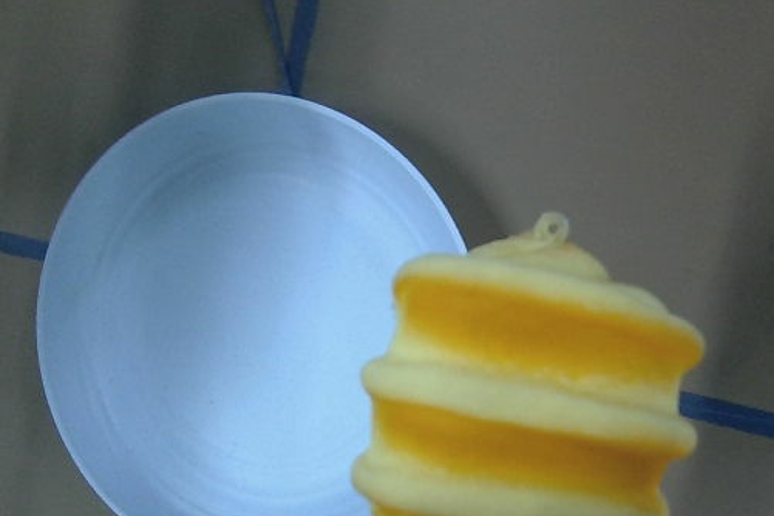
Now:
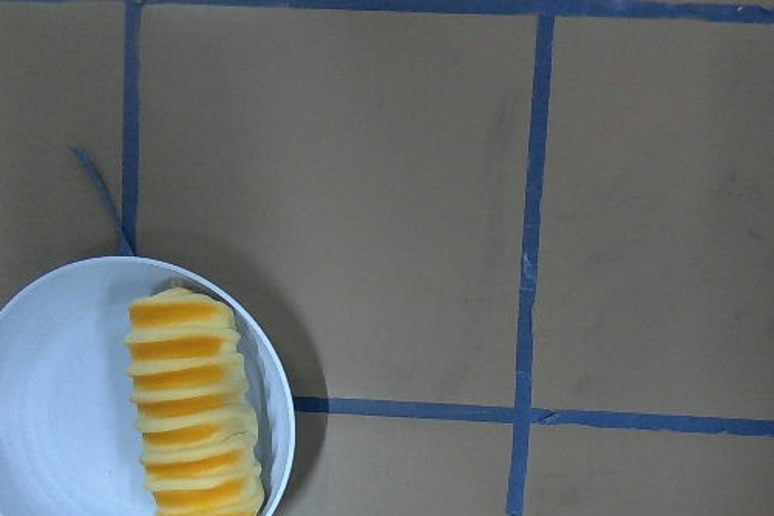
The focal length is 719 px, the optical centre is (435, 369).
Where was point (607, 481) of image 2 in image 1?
out of view
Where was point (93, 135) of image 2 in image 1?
out of view
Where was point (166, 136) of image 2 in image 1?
out of view
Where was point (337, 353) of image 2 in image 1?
hidden
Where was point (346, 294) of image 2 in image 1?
[587, 208]
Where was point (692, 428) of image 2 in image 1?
out of view
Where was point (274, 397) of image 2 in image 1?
hidden
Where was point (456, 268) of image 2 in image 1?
[767, 192]
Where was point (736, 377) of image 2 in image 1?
out of view
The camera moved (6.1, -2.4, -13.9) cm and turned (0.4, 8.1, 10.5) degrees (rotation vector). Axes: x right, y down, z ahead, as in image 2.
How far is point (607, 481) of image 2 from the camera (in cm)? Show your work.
In image 1: out of view, so can't triangulate
Depth ≈ 44.1 cm
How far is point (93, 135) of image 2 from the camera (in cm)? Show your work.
In image 1: out of view, so can't triangulate
Depth ≈ 43.1 cm
